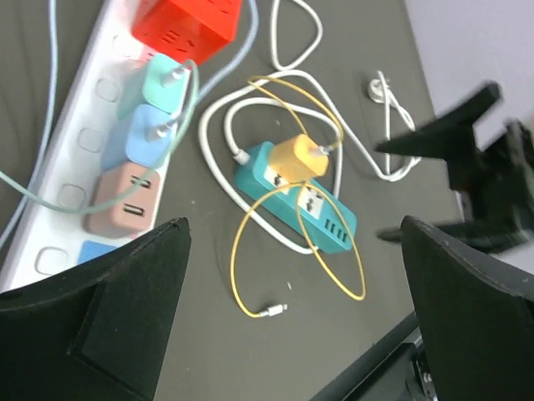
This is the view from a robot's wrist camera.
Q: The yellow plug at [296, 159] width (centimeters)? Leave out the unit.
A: 4.7
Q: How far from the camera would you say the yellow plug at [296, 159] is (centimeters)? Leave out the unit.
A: 35.2
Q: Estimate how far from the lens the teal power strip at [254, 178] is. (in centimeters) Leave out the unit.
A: 36.4
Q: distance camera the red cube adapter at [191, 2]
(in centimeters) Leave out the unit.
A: 27.4
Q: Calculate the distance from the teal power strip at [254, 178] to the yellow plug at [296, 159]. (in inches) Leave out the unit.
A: 1.8
